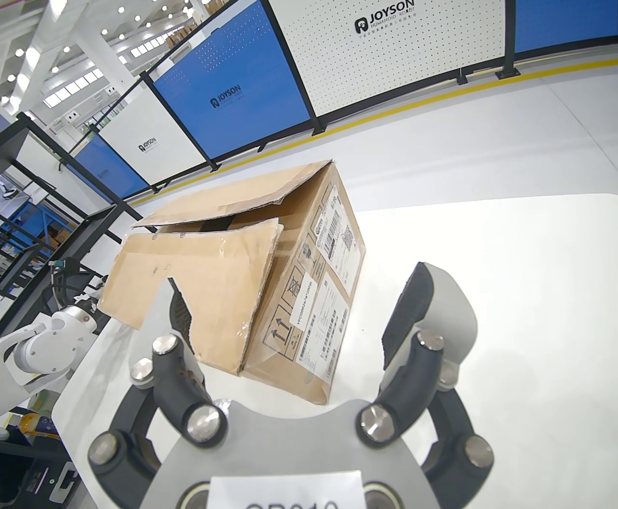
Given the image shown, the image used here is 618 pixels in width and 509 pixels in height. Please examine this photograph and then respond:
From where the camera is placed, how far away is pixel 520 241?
276mm

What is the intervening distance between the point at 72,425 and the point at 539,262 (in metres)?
0.841

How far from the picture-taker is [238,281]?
0.193 metres

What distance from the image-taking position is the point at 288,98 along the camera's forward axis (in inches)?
81.92

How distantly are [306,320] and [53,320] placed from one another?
501mm

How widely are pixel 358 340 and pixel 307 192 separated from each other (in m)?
0.194

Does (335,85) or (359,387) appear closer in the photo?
(359,387)

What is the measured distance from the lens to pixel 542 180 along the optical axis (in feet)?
3.195

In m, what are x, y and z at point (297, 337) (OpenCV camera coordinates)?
(-0.003, 0.070, 0.215)

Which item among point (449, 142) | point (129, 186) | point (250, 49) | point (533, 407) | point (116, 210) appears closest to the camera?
point (533, 407)

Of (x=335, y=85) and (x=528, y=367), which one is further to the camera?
(x=335, y=85)

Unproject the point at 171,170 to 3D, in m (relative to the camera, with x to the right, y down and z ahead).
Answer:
(-1.754, -1.235, 3.125)

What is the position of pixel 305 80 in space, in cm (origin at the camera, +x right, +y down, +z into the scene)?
(4.6, -158.5, 194.2)

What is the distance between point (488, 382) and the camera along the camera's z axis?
0.219 meters

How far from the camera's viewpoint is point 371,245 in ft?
1.229

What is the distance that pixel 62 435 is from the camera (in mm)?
459

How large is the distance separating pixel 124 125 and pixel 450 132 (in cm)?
336.6

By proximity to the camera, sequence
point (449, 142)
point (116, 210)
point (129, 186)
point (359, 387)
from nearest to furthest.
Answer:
1. point (359, 387)
2. point (116, 210)
3. point (449, 142)
4. point (129, 186)

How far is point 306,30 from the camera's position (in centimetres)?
163.1

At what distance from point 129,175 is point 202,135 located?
145.5cm

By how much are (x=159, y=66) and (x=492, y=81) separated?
9.242 feet

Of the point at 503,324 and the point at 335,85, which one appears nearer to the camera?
the point at 503,324

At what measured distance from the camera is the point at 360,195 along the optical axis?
56.95 inches
